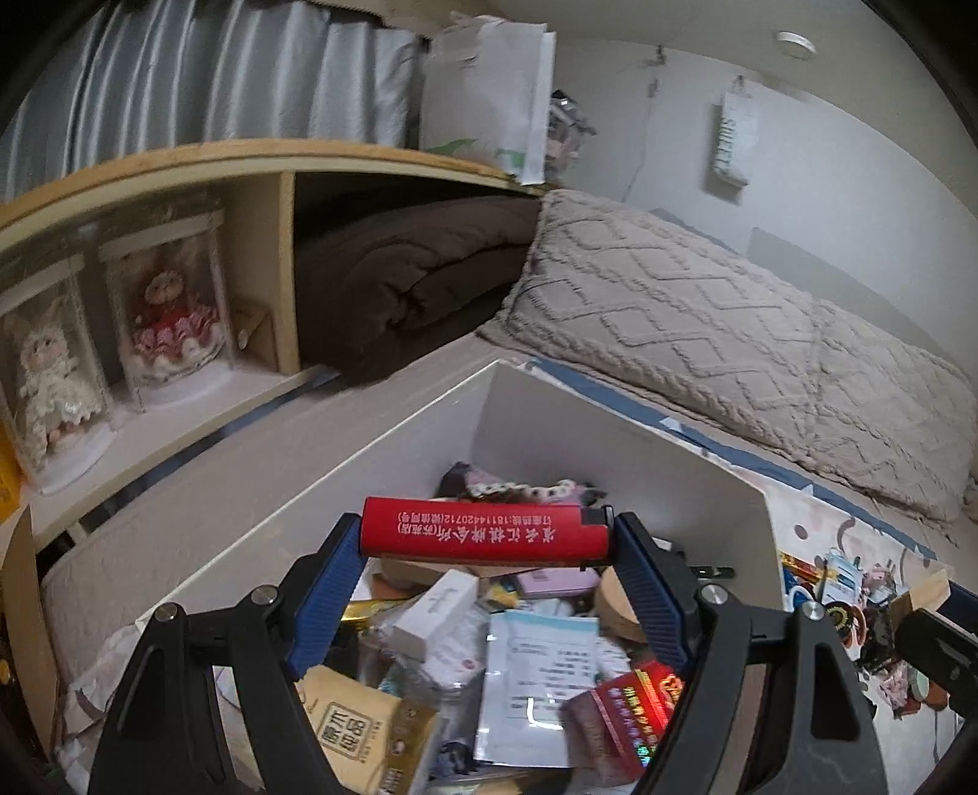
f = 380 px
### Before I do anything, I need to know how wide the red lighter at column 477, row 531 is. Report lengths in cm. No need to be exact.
2 cm

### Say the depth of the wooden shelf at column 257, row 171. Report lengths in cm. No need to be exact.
25 cm

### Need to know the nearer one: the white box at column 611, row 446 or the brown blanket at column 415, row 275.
the white box

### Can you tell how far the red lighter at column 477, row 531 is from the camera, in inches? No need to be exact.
4 in

